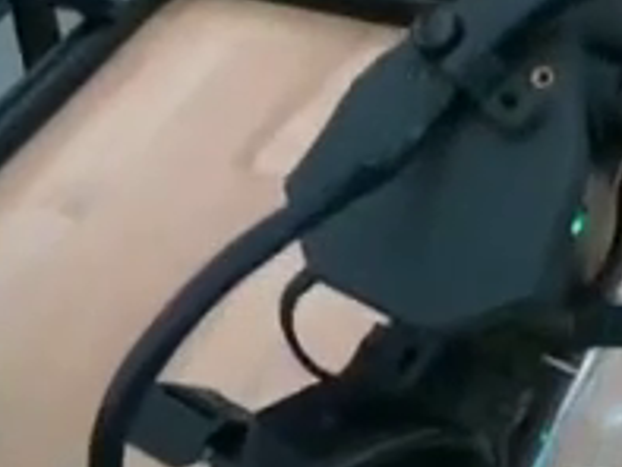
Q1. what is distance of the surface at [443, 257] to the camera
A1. 22.6 centimeters.

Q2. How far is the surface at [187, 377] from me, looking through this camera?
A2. 43.2 centimeters.

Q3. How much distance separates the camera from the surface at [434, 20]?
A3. 23.8 centimeters.

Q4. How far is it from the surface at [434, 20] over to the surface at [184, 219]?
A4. 28.6 centimeters.

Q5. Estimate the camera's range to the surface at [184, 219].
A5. 50.6 centimeters.

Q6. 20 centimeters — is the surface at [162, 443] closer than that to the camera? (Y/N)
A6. N.

